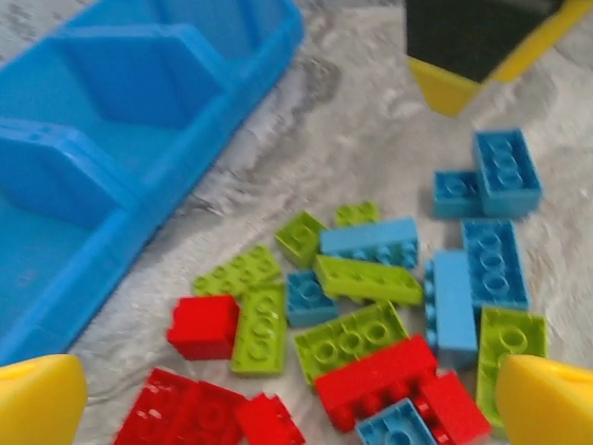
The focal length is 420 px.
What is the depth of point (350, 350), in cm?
24.6
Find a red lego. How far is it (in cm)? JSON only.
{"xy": [272, 433], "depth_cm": 21.0}
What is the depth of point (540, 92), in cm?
37.7
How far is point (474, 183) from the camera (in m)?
0.297
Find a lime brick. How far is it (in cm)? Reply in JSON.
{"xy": [345, 339], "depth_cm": 24.6}
